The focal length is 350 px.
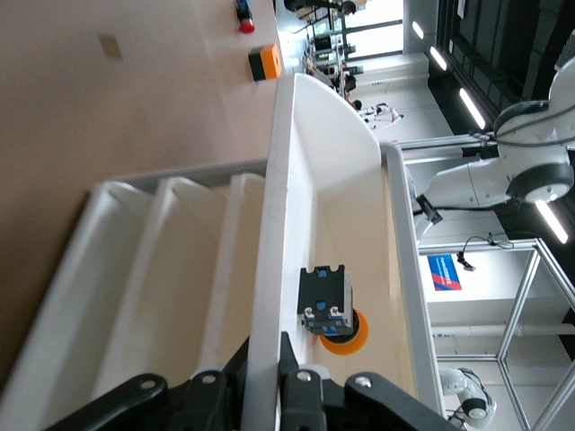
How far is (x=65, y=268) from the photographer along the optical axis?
11.05 inches

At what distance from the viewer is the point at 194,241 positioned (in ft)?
1.072

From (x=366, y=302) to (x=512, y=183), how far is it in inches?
21.32

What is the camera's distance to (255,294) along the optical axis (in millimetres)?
148

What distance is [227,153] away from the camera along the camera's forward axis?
705 millimetres

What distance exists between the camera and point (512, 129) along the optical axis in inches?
27.39

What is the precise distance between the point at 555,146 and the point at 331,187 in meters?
0.566

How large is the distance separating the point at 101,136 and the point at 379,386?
35.7cm

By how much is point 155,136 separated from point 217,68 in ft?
1.013

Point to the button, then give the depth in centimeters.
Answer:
(329, 311), 21.7 centimeters

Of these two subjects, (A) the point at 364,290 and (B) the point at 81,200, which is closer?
(A) the point at 364,290

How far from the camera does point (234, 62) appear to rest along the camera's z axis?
0.795 metres

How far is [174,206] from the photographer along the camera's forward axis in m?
0.311

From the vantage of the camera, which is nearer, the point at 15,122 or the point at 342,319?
the point at 342,319

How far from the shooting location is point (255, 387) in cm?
12.7

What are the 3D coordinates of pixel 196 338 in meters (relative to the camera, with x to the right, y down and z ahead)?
(-0.080, 0.101, 0.294)

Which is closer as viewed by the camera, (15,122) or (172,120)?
(15,122)

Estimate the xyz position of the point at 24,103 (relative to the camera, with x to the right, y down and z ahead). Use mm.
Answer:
(-210, -92, 273)
